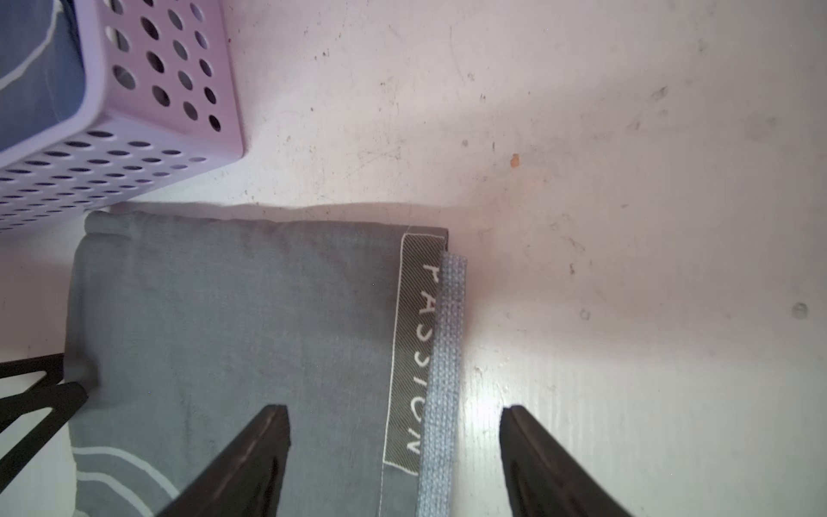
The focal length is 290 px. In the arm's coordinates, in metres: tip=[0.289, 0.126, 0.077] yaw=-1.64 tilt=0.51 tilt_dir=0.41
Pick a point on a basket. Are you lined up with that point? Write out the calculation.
Basket: at (153, 130)
Going straight down, the gripper lands at: (430, 362)
Offset right in the picture: about -0.118 m
Offset up in the picture: about 0.102 m
Picture right, in the arm's axes = (cos(yaw), sin(yaw)) = (cos(-1.64), sin(-1.64)) = (-0.069, -0.998)
Picture up, in the arm's axes = (-sin(yaw), cos(yaw)) = (0.998, -0.069)
Move = offset right * picture right + offset up * picture up = -0.118 * (-0.069, -0.998) + 0.102 * (0.998, -0.069) = (0.110, 0.111) m
Target = tip + move = (0.289, 0.126) + (0.110, 0.111) = (0.399, 0.237) m
Length of the move = sqrt(0.110^2 + 0.111^2) = 0.156 m
Lined up (within 0.02 m)? 0.156 >= 0.02, so no
